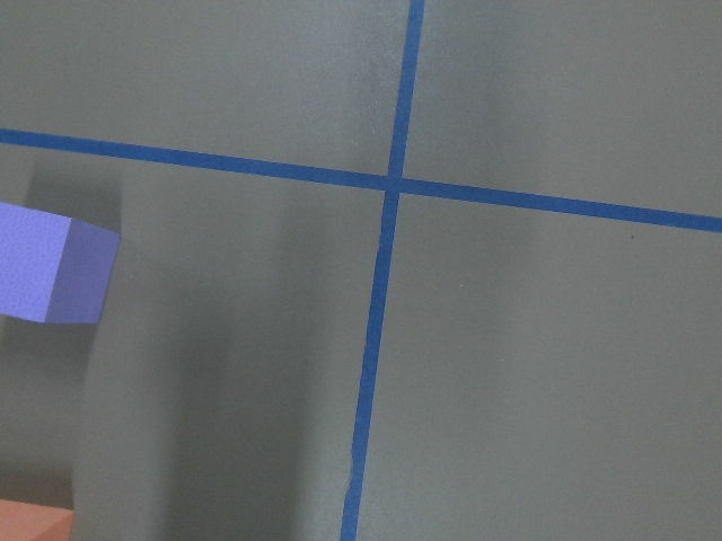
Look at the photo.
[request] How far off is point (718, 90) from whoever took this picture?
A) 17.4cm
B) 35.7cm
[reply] B)
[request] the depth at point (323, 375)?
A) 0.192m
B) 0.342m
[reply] B)
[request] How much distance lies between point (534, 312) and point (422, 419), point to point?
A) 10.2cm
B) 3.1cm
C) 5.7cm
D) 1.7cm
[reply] A)
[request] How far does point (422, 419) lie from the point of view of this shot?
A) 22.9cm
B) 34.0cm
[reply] B)
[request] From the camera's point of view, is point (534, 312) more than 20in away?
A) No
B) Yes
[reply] A)
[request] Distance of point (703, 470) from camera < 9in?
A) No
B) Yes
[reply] A)
